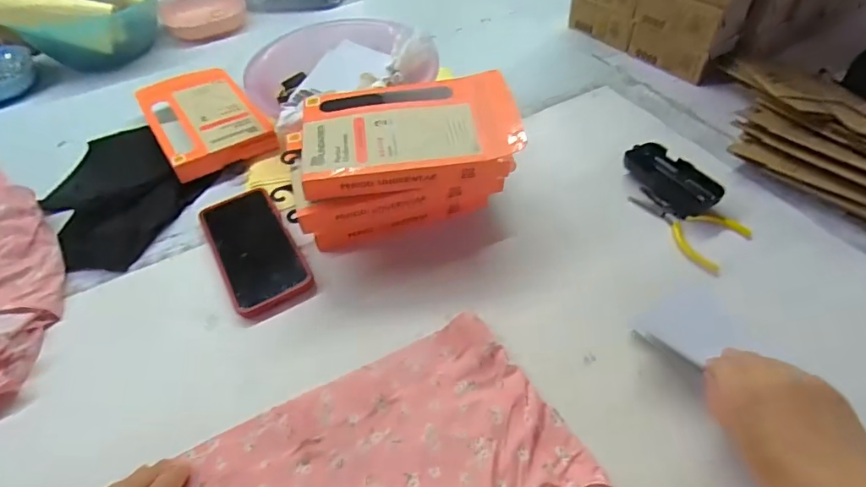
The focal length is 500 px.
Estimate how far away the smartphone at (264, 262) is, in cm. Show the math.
Edge pixels: (234, 196), (280, 307)
True size across the view ≈ 12.9 cm
Size in pixels = √((280 − 234)² + (307 − 196)²) = 120 px
Depth = focal length × true size / size in pixels = 500 × 12.9 / 120 = 53.8 cm
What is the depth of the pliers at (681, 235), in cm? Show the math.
Edge pixels: (628, 197), (752, 236)
True size across the view ≈ 14.0 cm
Size in pixels = √((752 − 628)² + (236 − 197)²) = 130 px
Depth = focal length × true size / size in pixels = 500 × 14.0 / 130 = 53.8 cm
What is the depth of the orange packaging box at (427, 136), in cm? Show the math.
Edge pixels: (301, 150), (521, 120)
True size across the view ≈ 22.3 cm
Size in pixels = √((521 − 301)² + (150 − 120)²) = 222 px
Depth = focal length × true size / size in pixels = 500 × 22.3 / 222 = 50.2 cm
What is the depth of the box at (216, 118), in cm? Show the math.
Edge pixels: (165, 157), (271, 120)
True size across the view ≈ 15.1 cm
Size in pixels = √((271 − 165)² + (157 − 120)²) = 112 px
Depth = focal length × true size / size in pixels = 500 × 15.1 / 112 = 67.4 cm
